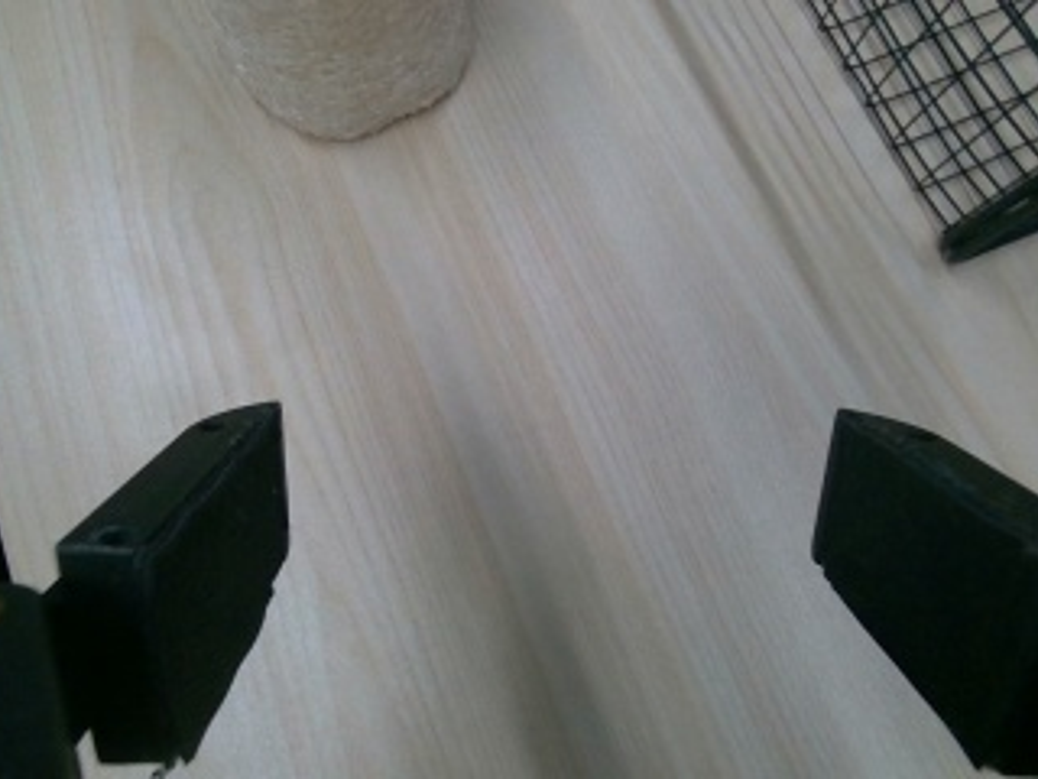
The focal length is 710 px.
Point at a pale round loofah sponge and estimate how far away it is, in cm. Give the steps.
Position in the image: (348, 60)
Opposite edges: (241, 69), (462, 69)
Size in pixels = 462 - 241 = 221 px
True size ≈ 5.5 cm
Distance = focal length * true size / size in pixels = 710 * 5.5 / 221 = 17.7 cm
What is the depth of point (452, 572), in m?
0.164
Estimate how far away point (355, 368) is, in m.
0.175
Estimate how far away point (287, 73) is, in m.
0.164
